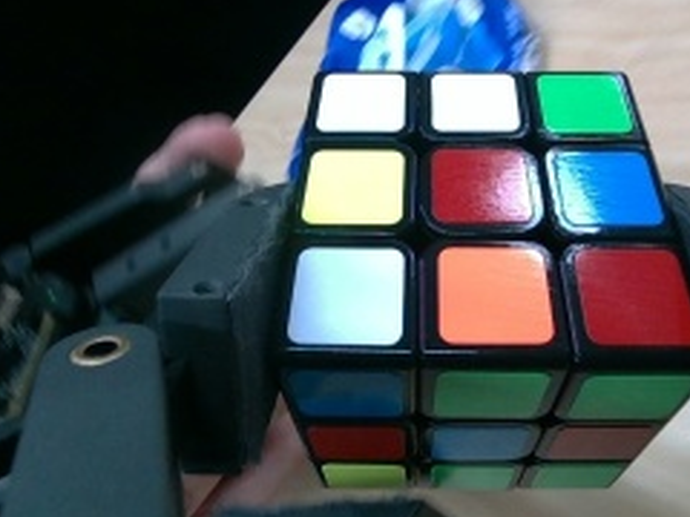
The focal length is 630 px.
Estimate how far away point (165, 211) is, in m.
0.17
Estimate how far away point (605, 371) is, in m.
0.08
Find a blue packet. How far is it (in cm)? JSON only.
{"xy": [432, 21], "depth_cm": 33.9}
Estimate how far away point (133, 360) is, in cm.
6.2
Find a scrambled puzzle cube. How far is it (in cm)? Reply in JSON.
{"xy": [495, 348], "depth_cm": 7.5}
